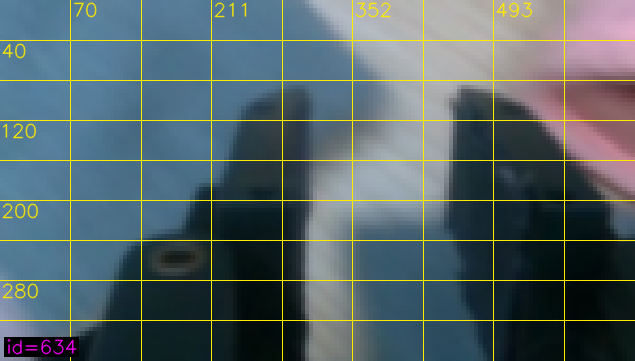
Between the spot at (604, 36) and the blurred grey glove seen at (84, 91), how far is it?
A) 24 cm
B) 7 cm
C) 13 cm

C)

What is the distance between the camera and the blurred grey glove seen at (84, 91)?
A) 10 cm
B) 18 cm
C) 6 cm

B)

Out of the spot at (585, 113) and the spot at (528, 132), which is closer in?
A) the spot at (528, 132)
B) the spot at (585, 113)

A)

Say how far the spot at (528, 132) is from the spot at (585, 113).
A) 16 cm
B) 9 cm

B)

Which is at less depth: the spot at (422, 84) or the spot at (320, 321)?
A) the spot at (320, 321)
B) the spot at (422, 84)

A)

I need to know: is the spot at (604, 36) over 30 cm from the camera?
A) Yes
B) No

B)

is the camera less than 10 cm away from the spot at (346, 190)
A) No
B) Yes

A)

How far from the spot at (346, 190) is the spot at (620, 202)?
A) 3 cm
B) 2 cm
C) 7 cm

C)

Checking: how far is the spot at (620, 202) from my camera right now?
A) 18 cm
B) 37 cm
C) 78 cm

A)

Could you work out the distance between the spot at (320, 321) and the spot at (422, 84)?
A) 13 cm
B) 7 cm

B)

